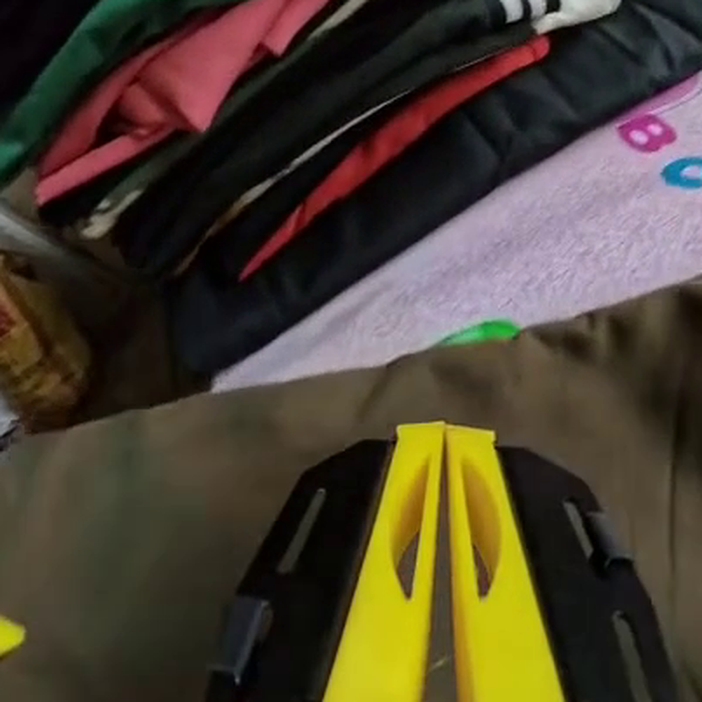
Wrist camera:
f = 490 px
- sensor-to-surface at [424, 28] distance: 332mm.
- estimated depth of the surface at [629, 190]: 333mm.
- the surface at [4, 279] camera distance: 2052mm.
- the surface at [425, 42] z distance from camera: 336mm.
